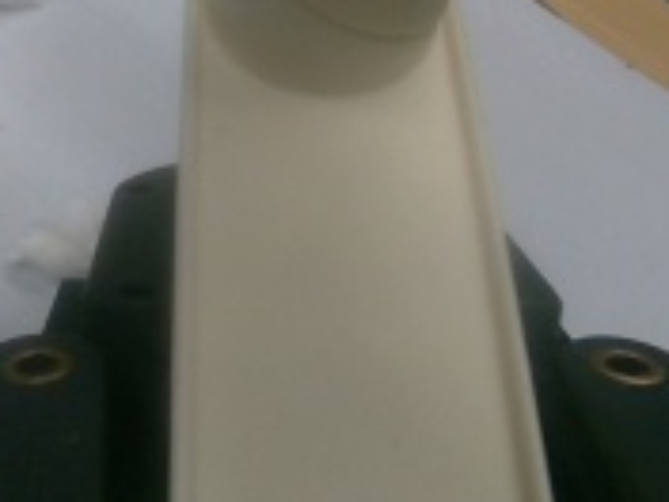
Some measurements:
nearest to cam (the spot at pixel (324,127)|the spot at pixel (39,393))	The spot at pixel (39,393)
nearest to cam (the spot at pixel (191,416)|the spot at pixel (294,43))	The spot at pixel (191,416)
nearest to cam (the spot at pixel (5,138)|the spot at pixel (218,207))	The spot at pixel (218,207)
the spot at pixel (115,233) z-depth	4 inches
